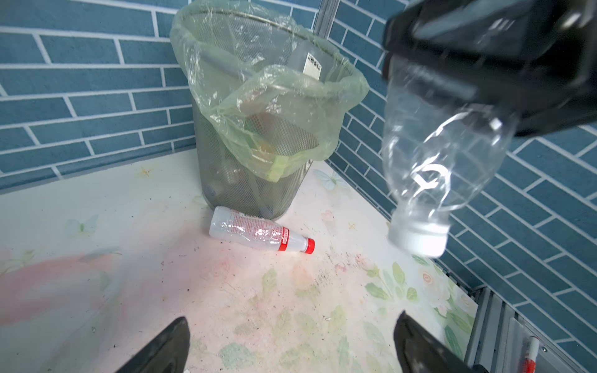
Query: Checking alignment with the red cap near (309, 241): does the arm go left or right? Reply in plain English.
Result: To center on the red cap near (309, 241), the arm must translate right.
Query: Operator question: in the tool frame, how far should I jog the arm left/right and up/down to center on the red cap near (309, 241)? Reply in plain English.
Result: The alignment correction needed for the red cap near (309, 241) in the gripper's own frame is 4.3 cm to the right and 17.2 cm down.
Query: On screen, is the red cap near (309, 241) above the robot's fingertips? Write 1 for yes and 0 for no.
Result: 1.
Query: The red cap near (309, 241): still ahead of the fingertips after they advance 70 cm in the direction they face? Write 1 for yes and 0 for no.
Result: 0
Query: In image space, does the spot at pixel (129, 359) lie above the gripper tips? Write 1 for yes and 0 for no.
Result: 0.
